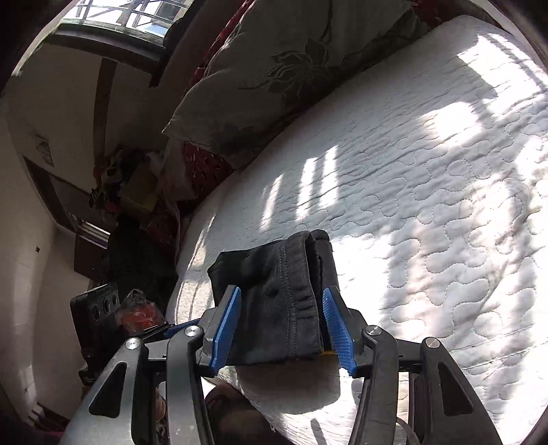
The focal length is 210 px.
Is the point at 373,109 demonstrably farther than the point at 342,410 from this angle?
Yes

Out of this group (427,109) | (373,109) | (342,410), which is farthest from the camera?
(373,109)

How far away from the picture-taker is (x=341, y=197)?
230 millimetres

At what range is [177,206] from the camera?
0.873 meters

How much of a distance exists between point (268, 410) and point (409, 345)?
253 mm

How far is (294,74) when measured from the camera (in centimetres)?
32.6

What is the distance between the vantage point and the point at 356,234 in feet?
0.639

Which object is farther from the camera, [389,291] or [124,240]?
[124,240]

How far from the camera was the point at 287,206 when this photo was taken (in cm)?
29.9

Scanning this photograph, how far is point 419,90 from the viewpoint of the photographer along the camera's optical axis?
17.2 centimetres

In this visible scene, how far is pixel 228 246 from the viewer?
40.7 centimetres

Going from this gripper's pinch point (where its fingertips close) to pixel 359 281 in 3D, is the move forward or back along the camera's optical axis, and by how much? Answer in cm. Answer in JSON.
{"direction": "forward", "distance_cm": 4.7}

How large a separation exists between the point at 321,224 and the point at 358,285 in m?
0.087

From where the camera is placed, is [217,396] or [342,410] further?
[217,396]

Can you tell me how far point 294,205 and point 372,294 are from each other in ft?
0.553

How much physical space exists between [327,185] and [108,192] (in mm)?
1222

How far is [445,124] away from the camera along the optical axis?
0.455 ft

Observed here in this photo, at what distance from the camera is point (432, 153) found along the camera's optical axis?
0.489ft

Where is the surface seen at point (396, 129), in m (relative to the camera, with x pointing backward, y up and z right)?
(-0.191, 0.121, 0.133)

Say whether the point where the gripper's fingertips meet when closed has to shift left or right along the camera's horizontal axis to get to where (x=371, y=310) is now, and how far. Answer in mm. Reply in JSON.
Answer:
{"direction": "right", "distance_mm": 76}

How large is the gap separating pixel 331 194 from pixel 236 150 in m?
0.396

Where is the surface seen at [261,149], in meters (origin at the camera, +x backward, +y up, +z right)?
(-0.514, 0.223, -0.046)

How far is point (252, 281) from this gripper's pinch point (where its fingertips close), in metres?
0.068

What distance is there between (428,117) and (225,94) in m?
0.401

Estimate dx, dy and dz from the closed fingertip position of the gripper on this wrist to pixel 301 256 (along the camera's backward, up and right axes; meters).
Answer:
(-0.030, 0.020, 0.016)

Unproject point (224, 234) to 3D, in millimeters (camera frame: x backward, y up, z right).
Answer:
(-457, 2, -121)

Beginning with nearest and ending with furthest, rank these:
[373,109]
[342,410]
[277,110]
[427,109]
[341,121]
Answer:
[342,410] < [427,109] < [373,109] < [341,121] < [277,110]
